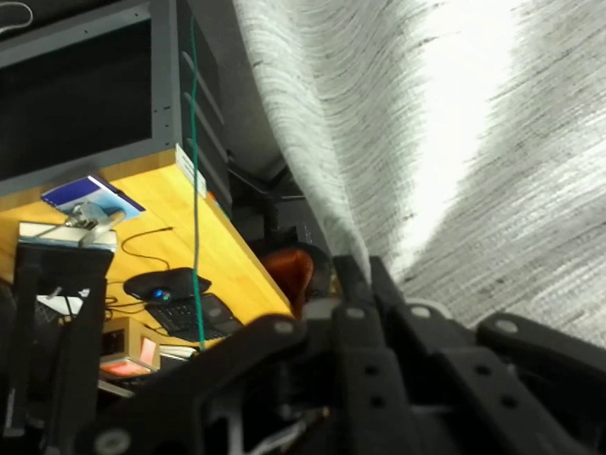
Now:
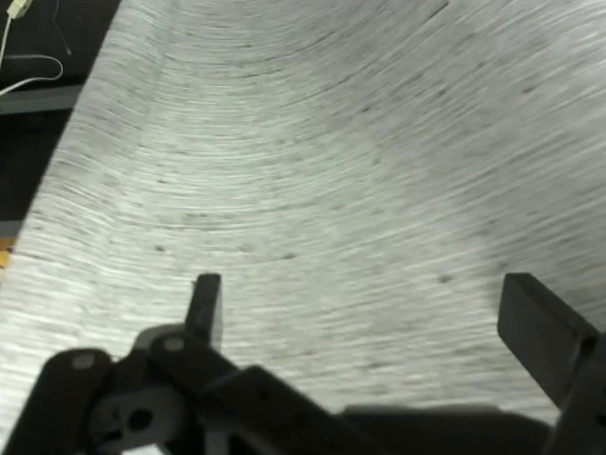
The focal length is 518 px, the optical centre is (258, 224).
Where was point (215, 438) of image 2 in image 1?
on the gripper
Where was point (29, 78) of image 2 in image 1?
[1, 28]
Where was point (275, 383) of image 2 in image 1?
on the gripper
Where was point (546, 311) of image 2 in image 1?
on the gripper
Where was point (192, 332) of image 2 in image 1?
on the gripper
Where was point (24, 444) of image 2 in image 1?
on the gripper
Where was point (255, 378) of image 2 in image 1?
on the gripper
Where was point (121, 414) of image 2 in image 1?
on the gripper
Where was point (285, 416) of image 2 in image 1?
on the gripper
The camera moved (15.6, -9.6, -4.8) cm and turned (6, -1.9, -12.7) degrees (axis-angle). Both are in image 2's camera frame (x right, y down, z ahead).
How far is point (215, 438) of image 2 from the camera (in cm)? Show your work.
Same point in image 1: it moves with the camera, so can't triangulate
Depth by eye ≈ 9.7 cm
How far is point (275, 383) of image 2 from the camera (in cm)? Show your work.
Same point in image 1: it moves with the camera, so can't triangulate
Depth by eye ≈ 9.5 cm
